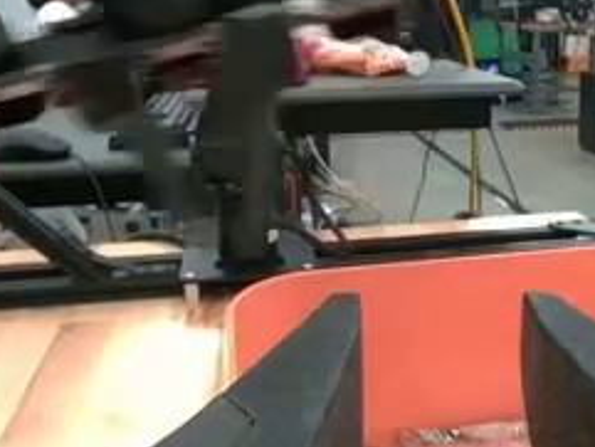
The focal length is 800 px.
Estimate how far the spot at (171, 421) lies from the spot at (151, 388) in the physical scene. Report lengths in m. Reply in plain English.
=> I get 0.052 m.
What's the distance from my viewpoint to the spot at (90, 196) (m)? Reply in plain English.
=> About 1.067 m from the camera.
Work out how far the spot at (151, 388) is from the camera's viewpoint. Report lengths in m. Reply in plain English.
=> Estimated at 0.592 m.
From the camera, how far is the spot at (470, 72) (m)? Reply in plain English.
=> It's about 1.192 m away.
Checking: how far is the spot at (470, 72) from the spot at (324, 65) (m)? Reply in plain English.
=> That's roughly 0.222 m.
I need to know if the spot at (171, 421) is closer than 0.3 m to the camera. Reply YES or NO.
=> NO
Which is nearest the camera out of the spot at (593, 109) and the spot at (324, 65)? Reply in plain English.
=> The spot at (324, 65).
Is the spot at (354, 263) more distant from the camera than 0.4 m? Reply YES or NO.
=> YES
